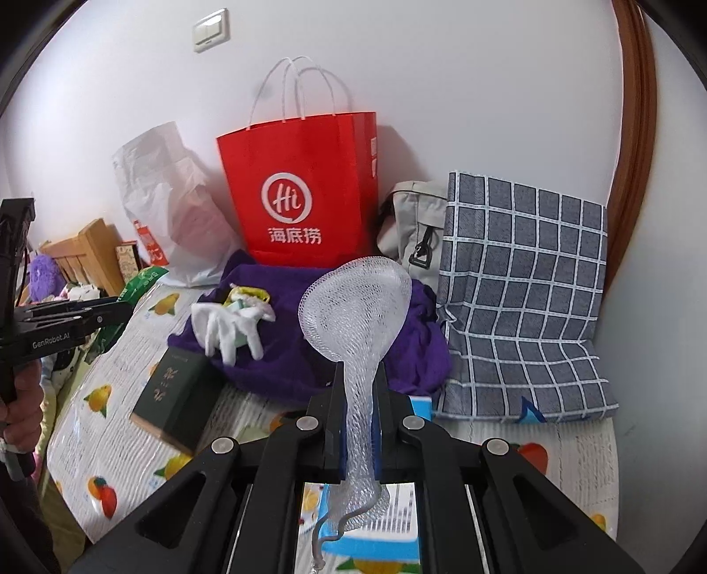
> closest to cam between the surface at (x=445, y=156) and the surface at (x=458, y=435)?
Measured from the camera, the closer of the surface at (x=445, y=156) and the surface at (x=458, y=435) is the surface at (x=458, y=435).
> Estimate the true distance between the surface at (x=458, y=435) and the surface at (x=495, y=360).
The surface at (x=458, y=435) and the surface at (x=495, y=360) are 110 millimeters apart.
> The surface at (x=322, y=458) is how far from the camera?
From the viewpoint of this photo, the surface at (x=322, y=458) is 65 millimeters away.
